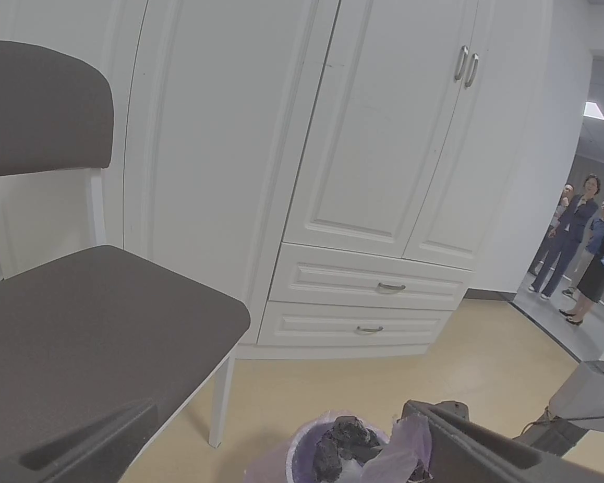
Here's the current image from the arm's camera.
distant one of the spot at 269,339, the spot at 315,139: The spot at 269,339
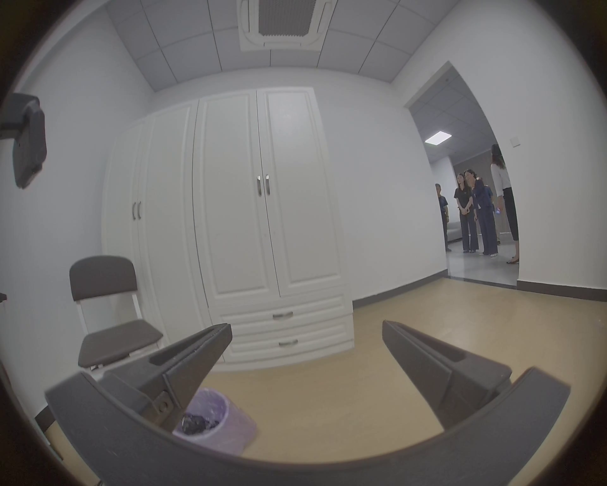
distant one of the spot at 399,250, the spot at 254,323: The spot at 399,250
